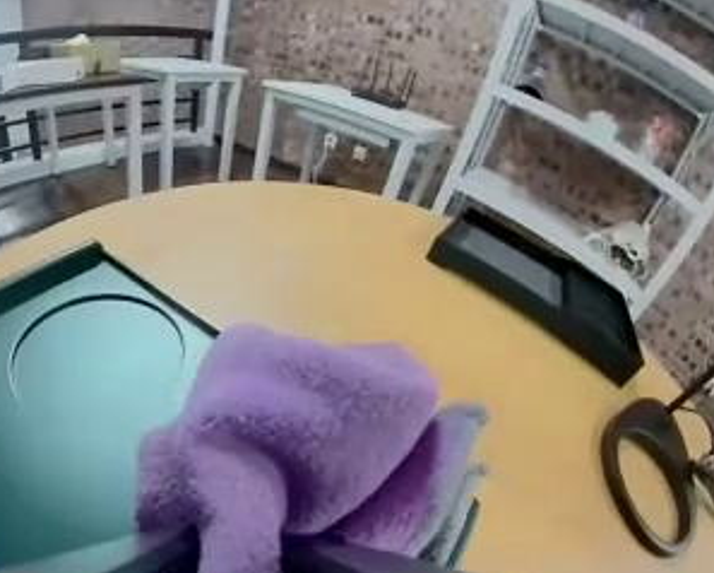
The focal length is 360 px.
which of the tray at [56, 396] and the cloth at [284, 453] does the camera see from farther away the tray
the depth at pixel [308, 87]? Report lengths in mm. 1857 millimetres
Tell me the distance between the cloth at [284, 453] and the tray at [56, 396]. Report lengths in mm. 105 millimetres
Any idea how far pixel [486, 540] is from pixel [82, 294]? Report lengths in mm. 289 millimetres
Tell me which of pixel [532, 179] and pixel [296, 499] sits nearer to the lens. pixel [296, 499]
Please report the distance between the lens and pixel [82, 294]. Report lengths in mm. 157 millimetres
